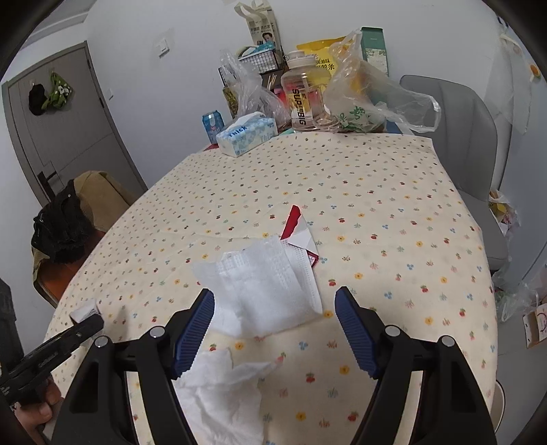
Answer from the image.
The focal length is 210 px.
Please report the distance between the lens and the crumpled tissue near <218, 393>. Reply in plain English.
Answer:
Estimated at 13 cm.
What distance separates the flat napkin near <267, 287> from the camera? Reply in plain English.
Answer:
The flat napkin near <267, 287> sits about 14 cm away.
Pixel <414, 229> and pixel <187, 204>: how much farther off is the second one? Reply in plain English.
Answer:
Roughly 17 cm.
Work out how far the red-and-white scrap near <301, 233> is from the camera's viewpoint. Reply in plain English.
Answer:
I'd say 22 cm.
Please tell me whether pixel <389, 118> or pixel <172, 327> is farther from the camera. Reply in plain English.
Answer:
The farther one is pixel <389, 118>.
